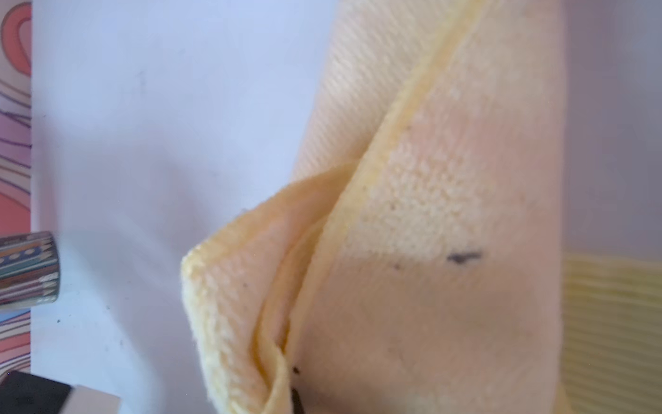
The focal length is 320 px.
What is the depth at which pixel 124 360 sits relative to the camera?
0.784ft

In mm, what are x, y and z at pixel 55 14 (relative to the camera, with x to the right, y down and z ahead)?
(-293, -190, 310)

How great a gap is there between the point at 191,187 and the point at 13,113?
0.398 meters

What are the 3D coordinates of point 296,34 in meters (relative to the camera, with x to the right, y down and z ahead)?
(-0.016, -0.069, 0.140)

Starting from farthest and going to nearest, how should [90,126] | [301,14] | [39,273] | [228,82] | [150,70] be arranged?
[39,273] → [90,126] → [150,70] → [228,82] → [301,14]

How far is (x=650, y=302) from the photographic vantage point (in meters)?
0.084

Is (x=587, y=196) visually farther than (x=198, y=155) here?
No

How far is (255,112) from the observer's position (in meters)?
0.153

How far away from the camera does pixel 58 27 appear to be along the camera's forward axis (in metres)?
0.305

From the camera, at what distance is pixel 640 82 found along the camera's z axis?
8.4cm

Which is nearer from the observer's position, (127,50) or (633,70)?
(633,70)

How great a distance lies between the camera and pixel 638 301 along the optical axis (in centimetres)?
8.5

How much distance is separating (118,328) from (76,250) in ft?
0.372

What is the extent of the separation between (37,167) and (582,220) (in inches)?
20.25

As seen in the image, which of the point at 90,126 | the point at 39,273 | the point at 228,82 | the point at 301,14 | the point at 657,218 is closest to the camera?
the point at 657,218

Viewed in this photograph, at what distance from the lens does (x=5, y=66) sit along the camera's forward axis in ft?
1.170

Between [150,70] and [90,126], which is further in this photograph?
[90,126]

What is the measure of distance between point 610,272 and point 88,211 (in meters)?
0.350

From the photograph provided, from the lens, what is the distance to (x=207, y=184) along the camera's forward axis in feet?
0.570

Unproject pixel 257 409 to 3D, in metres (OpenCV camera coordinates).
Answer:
(-0.018, 0.045, 0.071)

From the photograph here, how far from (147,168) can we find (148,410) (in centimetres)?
17.2

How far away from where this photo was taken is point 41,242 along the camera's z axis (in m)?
0.322

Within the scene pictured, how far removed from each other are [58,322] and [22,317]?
7.38 inches
